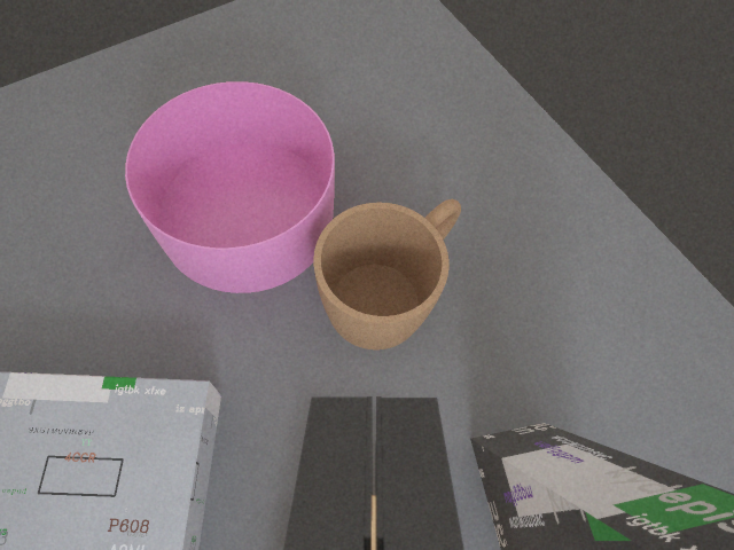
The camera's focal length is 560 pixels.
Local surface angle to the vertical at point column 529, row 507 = 0 degrees
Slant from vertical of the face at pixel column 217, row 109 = 1 degree
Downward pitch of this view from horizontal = 64 degrees
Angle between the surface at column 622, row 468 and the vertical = 20 degrees
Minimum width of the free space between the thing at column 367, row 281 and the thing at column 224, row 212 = 1.3 centimeters
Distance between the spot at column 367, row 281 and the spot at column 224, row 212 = 11.7 centimeters
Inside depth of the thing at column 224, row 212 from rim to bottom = 6.2 centimeters
